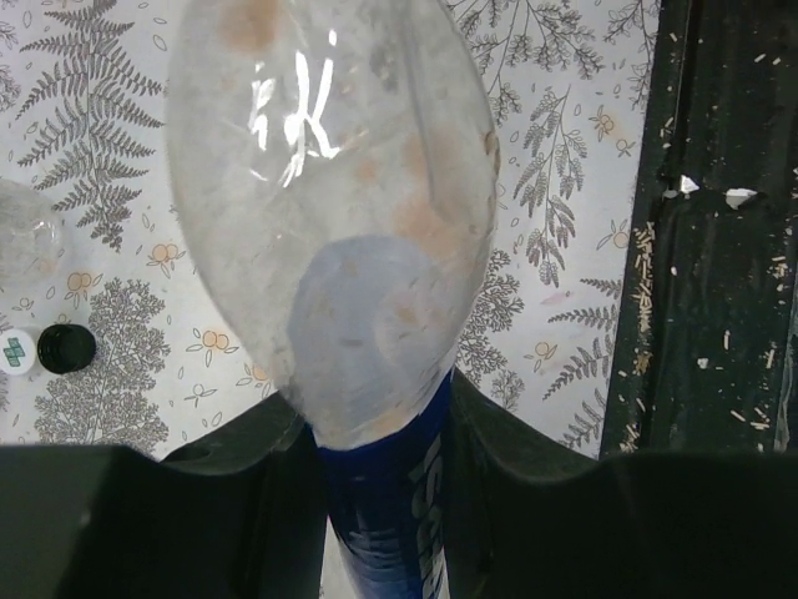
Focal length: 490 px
So in this frame, is the black cap at 67,346 off to the left or the right of the gripper?
Left.
The black cap at 67,346 stays put; to reach it, must the dark blue label move farther from the camera or closer to it?
Farther.
With respect to the black cap at 67,346, does the dark blue label appear down or up in the frame?
Down.
